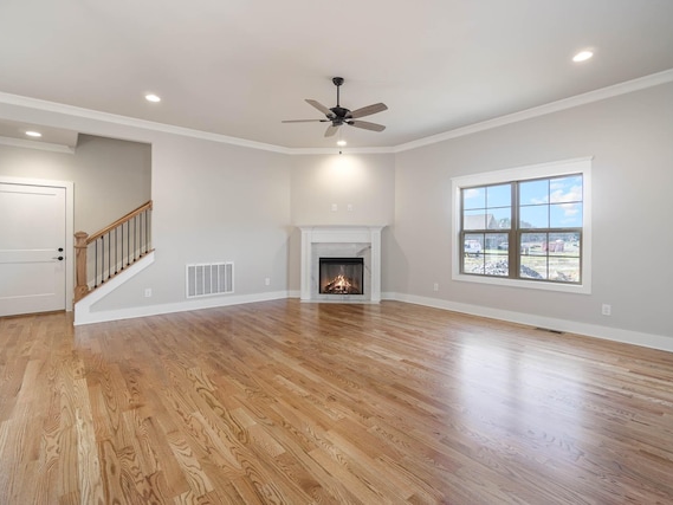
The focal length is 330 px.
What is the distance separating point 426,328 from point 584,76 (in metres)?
3.41

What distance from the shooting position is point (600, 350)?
3.44 m

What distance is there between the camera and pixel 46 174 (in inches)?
210

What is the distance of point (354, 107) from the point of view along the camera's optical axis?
441cm

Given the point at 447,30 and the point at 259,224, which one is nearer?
the point at 447,30

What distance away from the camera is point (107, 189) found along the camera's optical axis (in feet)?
18.8

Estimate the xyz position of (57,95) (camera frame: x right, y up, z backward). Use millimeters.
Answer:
(-3420, 1930, -4142)

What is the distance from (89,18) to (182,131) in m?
2.73

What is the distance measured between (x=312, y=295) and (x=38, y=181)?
4.73 metres

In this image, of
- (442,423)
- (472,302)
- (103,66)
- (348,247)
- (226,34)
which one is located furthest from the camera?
(348,247)

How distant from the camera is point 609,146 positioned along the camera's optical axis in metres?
3.78

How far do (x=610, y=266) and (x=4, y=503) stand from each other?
5.36m

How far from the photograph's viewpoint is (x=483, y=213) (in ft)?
16.9

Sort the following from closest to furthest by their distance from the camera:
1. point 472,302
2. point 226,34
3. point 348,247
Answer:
1. point 226,34
2. point 472,302
3. point 348,247

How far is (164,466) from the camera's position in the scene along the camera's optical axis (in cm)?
173

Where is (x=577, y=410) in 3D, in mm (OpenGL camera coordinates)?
(1694, -1113, -2233)

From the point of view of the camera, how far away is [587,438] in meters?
1.92

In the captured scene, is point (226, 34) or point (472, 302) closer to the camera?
point (226, 34)

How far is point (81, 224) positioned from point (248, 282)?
2859 millimetres

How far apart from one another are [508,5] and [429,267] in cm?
398

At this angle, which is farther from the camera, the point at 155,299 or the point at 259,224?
the point at 259,224

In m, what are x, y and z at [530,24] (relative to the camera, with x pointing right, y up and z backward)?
(1.61, 1.89, -2.66)

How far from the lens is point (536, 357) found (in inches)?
127
